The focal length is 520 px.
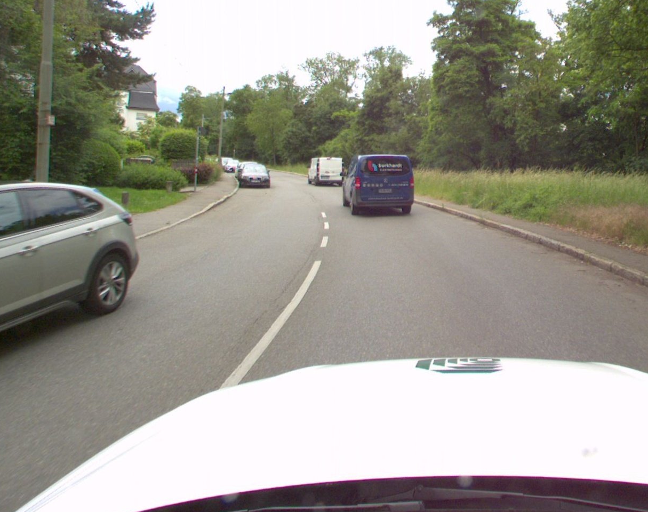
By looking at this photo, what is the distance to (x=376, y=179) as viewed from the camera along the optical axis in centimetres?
1500

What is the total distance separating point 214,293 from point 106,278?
4.07 feet

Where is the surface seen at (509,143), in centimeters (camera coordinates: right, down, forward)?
(1095, -638, 2864)

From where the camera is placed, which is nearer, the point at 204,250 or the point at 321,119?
the point at 204,250

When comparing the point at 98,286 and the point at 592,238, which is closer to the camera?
the point at 98,286

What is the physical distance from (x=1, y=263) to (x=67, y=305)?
0.92 meters

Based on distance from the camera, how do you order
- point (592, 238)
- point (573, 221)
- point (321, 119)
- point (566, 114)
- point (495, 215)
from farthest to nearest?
1. point (321, 119)
2. point (566, 114)
3. point (495, 215)
4. point (573, 221)
5. point (592, 238)

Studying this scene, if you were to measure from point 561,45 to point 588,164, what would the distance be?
17.0m

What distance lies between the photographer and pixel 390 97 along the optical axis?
44799 mm

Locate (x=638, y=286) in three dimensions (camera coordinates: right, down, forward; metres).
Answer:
(3.86, 0.45, 5.83)

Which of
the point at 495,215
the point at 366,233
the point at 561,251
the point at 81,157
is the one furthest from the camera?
the point at 81,157

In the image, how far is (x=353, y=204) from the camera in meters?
16.2

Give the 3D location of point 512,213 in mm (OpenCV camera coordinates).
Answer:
(5366, -1107, 13988)

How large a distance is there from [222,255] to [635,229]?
7.57 m

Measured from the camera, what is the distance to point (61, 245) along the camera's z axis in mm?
5837

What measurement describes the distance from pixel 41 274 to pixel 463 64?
2622cm

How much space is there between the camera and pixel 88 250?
6.16 m

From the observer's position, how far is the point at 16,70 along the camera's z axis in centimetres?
1948

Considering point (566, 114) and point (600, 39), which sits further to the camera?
point (566, 114)

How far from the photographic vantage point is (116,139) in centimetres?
3053

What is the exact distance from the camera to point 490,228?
12.0 meters

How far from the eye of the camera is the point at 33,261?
18.0 feet

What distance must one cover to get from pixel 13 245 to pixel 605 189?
12629 mm
